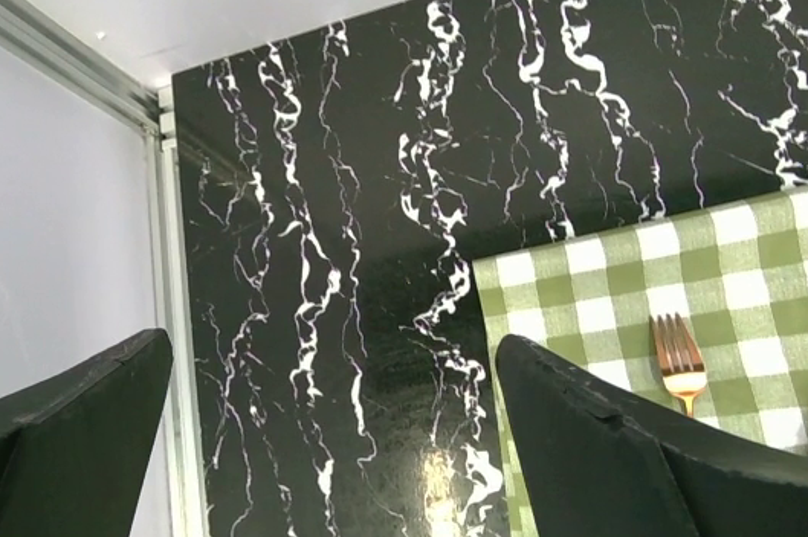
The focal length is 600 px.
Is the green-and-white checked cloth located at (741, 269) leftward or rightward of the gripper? right
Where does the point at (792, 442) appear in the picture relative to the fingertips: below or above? below
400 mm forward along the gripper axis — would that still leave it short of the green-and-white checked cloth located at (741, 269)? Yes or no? no
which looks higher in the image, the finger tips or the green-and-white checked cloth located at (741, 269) the green-and-white checked cloth located at (741, 269)
